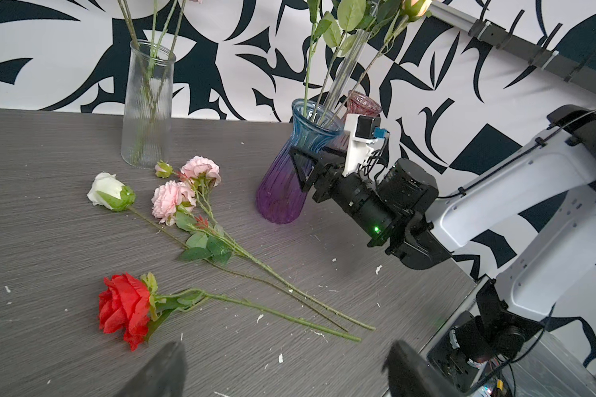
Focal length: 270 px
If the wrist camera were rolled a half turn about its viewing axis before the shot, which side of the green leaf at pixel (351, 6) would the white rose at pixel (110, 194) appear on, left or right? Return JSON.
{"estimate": "right"}
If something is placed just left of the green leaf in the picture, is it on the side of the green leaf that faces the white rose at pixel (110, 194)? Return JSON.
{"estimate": "yes"}
